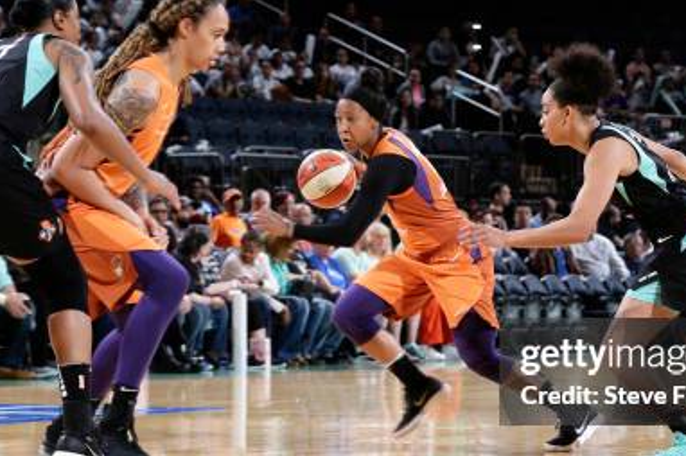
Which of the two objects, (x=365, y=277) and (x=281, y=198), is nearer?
(x=365, y=277)

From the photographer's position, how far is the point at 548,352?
10.1 m

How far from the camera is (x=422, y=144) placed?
73.0ft

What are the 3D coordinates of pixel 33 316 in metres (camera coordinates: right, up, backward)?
(-2.34, -0.67, -14.24)

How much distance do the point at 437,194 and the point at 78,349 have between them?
1.98m

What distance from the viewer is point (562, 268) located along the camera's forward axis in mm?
20463

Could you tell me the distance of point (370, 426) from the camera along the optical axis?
947 centimetres

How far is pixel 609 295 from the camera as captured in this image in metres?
20.2

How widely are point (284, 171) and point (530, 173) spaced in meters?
4.76

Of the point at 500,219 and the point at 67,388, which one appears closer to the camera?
the point at 67,388

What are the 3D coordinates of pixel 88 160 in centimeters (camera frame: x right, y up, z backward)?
(-94, 25, -698)

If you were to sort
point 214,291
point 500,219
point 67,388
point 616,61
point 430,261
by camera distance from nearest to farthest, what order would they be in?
point 67,388, point 430,261, point 214,291, point 500,219, point 616,61

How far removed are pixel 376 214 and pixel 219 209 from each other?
10.1m

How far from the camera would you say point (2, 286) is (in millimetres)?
13641

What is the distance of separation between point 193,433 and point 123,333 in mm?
1869

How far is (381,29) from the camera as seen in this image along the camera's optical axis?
27.3 meters

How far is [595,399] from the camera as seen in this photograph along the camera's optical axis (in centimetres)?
851

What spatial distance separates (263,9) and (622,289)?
854cm

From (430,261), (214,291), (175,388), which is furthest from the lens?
(214,291)

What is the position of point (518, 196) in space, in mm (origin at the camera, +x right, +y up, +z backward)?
(2112, 380, -22545)

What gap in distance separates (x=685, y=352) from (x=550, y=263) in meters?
12.2

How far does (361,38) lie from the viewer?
86.7 feet

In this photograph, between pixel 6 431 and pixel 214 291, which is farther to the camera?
pixel 214 291
